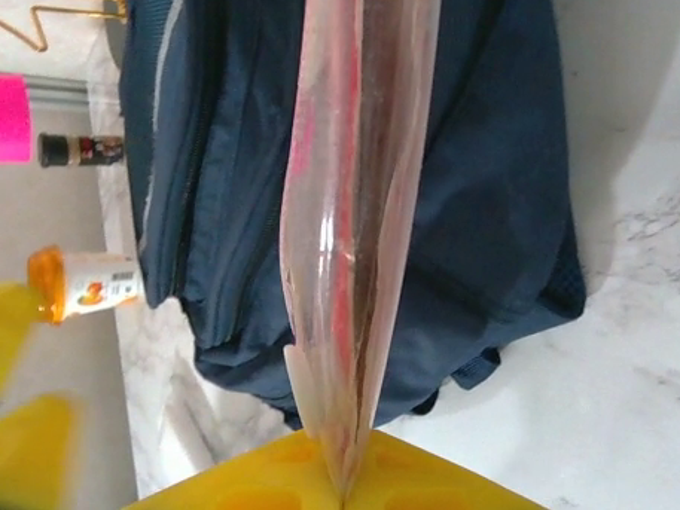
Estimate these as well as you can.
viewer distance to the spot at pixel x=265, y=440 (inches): 19
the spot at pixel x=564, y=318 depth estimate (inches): 10
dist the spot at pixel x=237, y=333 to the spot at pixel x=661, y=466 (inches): 8
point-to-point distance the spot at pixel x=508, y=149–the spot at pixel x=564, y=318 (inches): 3
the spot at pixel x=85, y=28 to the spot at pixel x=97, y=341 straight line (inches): 18
